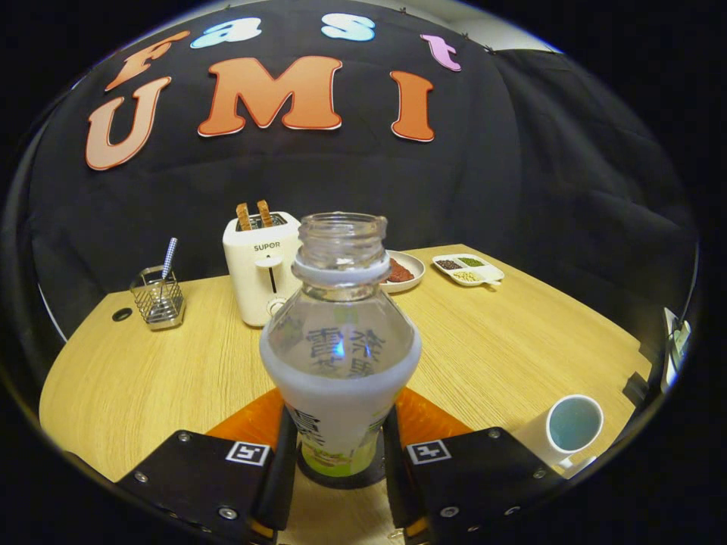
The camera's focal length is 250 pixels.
**Question:** Along the viewing direction, how far away is the bottle @ [338, 356]?
A. 273mm
B. 71mm
C. 139mm
D. 36mm
**Answer:** B

**Question:** Along the viewing direction, how far away is the toaster @ [261, 265]?
A. 2588mm
B. 637mm
C. 1284mm
D. 316mm
**Answer:** D

**Question:** Along the viewing direction, how far away is the table @ [151, 378]?
A. 1837mm
B. 897mm
C. 438mm
D. 214mm
**Answer:** D

**Question:** Along the viewing direction, how far away is point [277, 263]?
A. 68mm
B. 322mm
C. 115mm
D. 192mm
**Answer:** B

**Question:** Along the viewing direction, how far away is point [404, 450]?
A. 25mm
B. 41mm
C. 68mm
**Answer:** C

